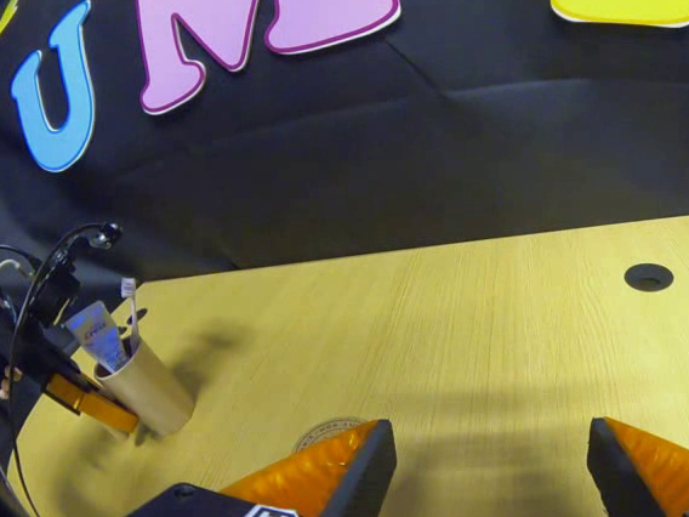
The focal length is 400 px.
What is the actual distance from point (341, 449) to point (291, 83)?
16.52 inches

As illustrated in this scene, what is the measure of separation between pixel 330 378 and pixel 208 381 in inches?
6.59

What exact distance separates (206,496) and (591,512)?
0.702 feet

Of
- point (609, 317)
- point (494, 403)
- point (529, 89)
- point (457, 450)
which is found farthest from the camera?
point (529, 89)

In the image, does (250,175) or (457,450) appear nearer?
(457,450)

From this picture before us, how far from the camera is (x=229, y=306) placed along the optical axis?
0.591m

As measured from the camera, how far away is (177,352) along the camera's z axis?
0.516 meters

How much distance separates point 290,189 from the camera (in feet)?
1.743

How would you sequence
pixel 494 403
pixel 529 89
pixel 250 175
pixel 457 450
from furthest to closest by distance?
pixel 250 175 → pixel 529 89 → pixel 494 403 → pixel 457 450

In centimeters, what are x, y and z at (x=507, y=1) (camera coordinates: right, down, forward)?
(13.3, -29.6, 29.1)

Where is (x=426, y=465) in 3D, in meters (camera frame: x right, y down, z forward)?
(0.045, 0.166, 0.240)

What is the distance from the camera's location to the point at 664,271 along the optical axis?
0.315 meters

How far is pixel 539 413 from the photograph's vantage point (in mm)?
241

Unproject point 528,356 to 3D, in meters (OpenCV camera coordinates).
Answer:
(0.152, 0.097, 0.299)

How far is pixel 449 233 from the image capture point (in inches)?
20.60

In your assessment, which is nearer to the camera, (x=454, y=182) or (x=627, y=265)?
(x=627, y=265)

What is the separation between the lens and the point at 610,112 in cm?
33.2

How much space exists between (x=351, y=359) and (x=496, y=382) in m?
0.150

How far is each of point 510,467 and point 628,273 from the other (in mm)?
276

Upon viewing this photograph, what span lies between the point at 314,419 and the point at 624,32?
52.4 centimetres

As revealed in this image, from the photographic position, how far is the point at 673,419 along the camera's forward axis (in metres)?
0.177

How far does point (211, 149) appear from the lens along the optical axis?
0.507 m

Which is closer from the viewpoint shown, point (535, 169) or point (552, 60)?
point (552, 60)
